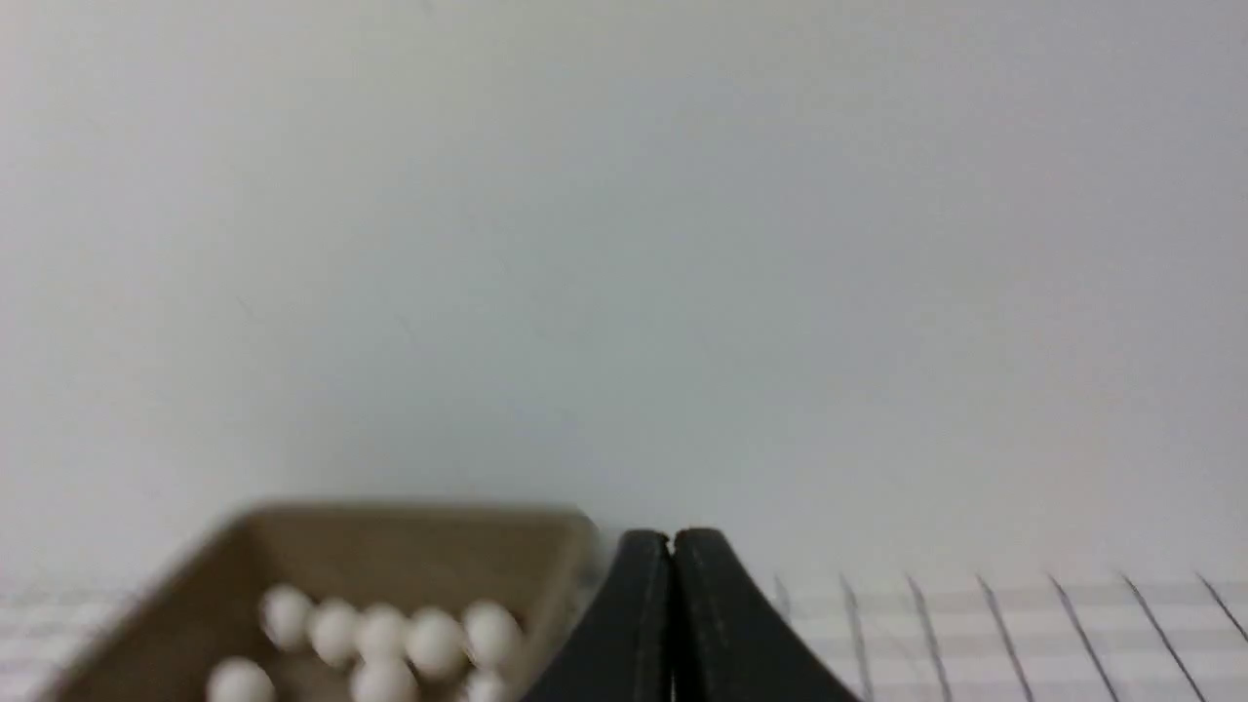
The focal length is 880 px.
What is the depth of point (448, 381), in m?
0.657
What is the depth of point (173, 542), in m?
0.772
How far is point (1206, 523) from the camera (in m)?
0.584
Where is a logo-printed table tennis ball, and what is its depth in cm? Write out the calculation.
Position in the image: (435, 632)
Endpoints: (406, 643), (464, 643)
Span in pixels = 464 - 406 = 58 px
Physical span ~ 4.1 cm
Distance = focal length * physical span / span in pixels = 880 * 4.1 / 58 = 62.2 cm
